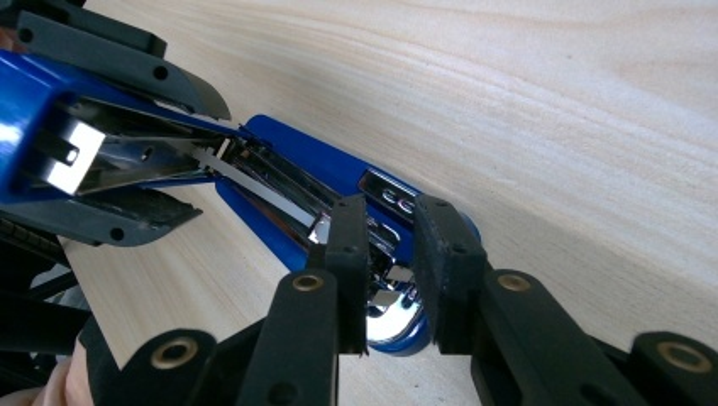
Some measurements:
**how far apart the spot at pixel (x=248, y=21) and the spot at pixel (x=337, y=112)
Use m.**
0.114

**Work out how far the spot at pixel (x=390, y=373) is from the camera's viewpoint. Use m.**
0.134

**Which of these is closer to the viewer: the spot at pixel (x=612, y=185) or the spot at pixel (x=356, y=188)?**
spot at pixel (x=612, y=185)

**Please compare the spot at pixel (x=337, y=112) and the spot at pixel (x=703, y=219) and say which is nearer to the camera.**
spot at pixel (x=703, y=219)

